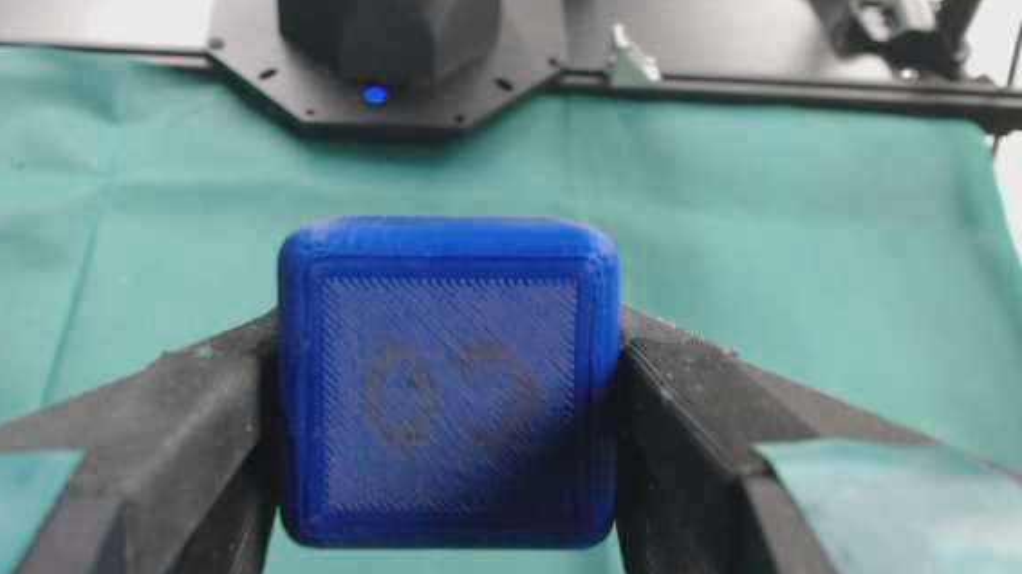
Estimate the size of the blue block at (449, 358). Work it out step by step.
Actual span: about 4.1 cm
Endpoints: (449, 219), (449, 546)
Span in the image = 546 - 219 = 327 px
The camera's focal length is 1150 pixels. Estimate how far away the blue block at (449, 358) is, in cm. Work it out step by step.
Depth = focal length * actual span / span in the image = 1150 * 4.1 / 327 = 14.4 cm
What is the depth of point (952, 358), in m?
0.537
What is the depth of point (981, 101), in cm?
64.9
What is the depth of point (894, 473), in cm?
9.8
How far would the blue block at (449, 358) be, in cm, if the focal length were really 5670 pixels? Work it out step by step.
Depth = focal length * actual span / span in the image = 5670 * 4.1 / 327 = 71.1 cm
